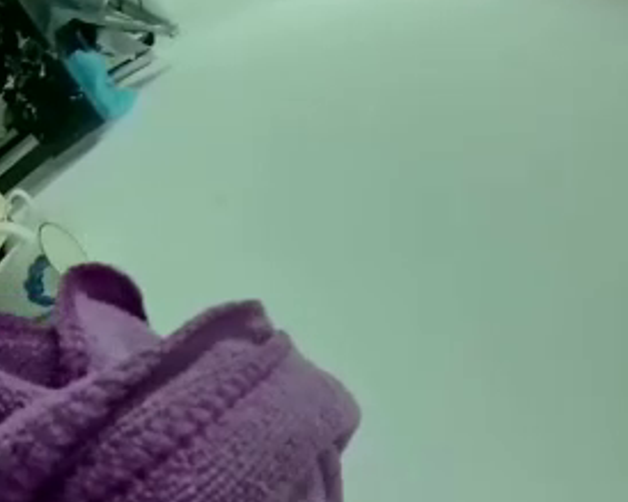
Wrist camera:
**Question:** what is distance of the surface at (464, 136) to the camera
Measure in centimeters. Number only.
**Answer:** 32.9

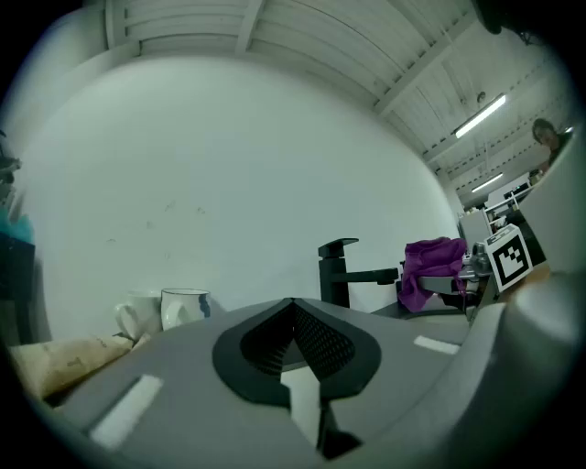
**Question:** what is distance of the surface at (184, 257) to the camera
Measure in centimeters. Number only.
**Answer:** 22.4

